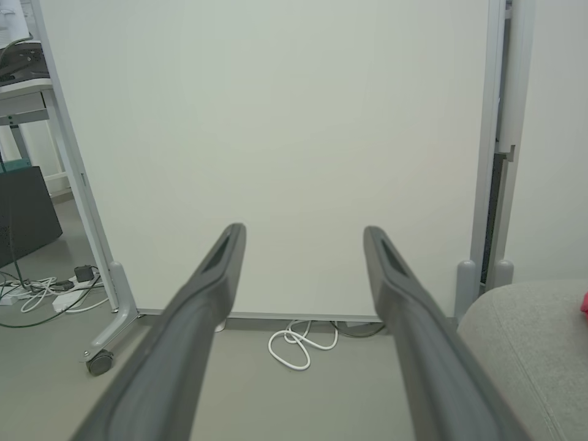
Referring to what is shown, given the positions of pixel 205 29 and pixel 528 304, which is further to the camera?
pixel 205 29

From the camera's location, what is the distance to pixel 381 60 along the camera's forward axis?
0.58m

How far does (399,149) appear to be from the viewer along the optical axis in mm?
628

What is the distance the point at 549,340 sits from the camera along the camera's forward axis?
1.000ft

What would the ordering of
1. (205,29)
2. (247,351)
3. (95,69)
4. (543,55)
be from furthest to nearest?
(247,351)
(95,69)
(205,29)
(543,55)

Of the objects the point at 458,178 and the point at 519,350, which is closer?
the point at 519,350

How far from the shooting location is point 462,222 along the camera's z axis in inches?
25.81

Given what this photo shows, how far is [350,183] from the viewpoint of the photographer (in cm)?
67.6

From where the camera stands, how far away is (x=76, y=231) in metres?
2.10

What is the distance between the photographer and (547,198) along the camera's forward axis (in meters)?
0.60

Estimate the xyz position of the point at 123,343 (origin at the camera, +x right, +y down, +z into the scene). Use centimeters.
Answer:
(-51.7, 37.3, 91.7)

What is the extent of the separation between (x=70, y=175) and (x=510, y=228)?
3.679 ft

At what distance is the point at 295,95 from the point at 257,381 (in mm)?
674

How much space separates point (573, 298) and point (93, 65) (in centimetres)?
100.6

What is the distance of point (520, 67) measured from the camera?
1.733 ft

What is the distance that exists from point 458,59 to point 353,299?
59.0cm

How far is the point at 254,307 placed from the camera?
0.86 meters

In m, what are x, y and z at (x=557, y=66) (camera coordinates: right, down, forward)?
(0.486, -0.286, 0.512)

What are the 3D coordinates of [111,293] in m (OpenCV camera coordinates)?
(-0.651, 0.259, 1.080)

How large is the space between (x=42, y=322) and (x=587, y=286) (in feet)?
4.90

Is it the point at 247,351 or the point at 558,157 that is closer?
the point at 558,157

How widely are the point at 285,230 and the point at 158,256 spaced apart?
0.39 m

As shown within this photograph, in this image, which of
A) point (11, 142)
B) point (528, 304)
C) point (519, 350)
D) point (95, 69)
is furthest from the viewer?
point (11, 142)
